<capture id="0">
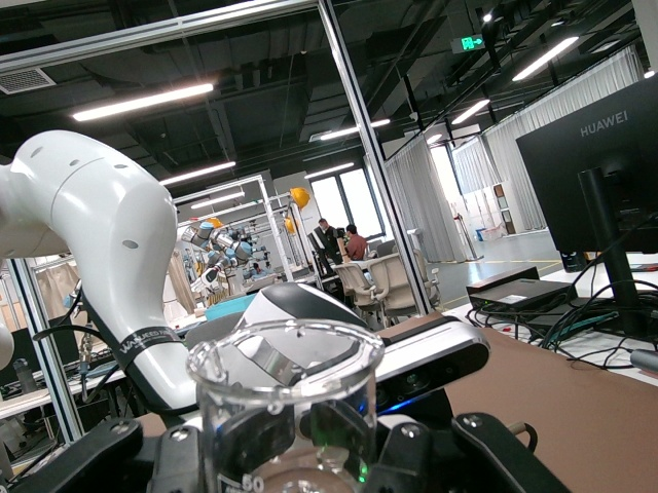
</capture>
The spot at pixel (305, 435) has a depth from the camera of 9.8 cm.
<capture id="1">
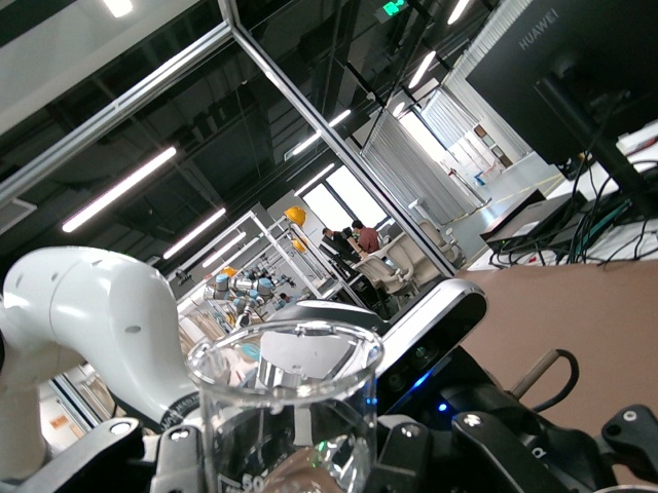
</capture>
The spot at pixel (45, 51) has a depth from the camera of 220.4 cm.
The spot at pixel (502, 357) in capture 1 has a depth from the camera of 67.6 cm.
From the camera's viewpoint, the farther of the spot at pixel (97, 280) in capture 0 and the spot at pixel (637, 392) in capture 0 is the spot at pixel (637, 392) in capture 0.
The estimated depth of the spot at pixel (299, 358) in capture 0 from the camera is 13.7 cm.
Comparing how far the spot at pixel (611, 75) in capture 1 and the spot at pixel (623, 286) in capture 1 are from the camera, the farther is the spot at pixel (611, 75) in capture 1.
